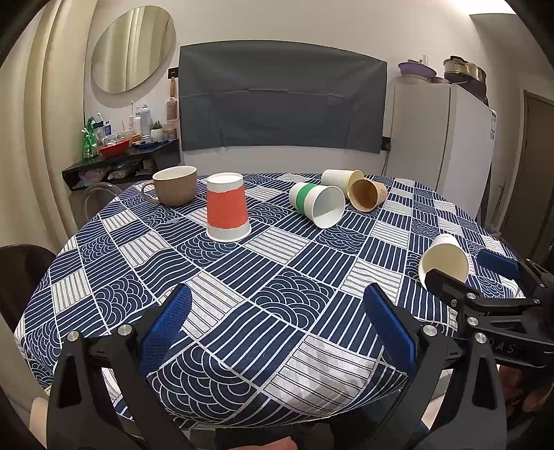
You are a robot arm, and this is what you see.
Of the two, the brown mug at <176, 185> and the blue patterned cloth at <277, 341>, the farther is the brown mug.
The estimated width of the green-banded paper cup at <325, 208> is 10 cm.
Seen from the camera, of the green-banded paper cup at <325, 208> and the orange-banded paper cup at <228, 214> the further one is the green-banded paper cup.
